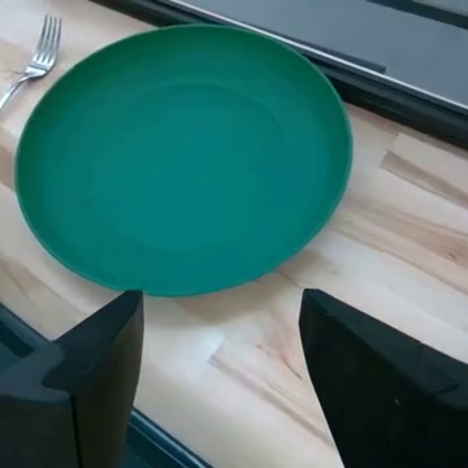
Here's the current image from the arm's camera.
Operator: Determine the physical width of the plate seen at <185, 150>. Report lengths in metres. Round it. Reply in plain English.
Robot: The plate seen at <185, 150> is roughly 0.25 metres across.
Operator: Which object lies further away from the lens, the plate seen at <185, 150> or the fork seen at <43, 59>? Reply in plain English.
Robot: In this photo, of the plate seen at <185, 150> and the fork seen at <43, 59>, the more distant one is the fork.
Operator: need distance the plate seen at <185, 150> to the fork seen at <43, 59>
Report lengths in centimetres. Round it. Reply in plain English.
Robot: The distance of the plate seen at <185, 150> from the fork seen at <43, 59> is about 22 centimetres.
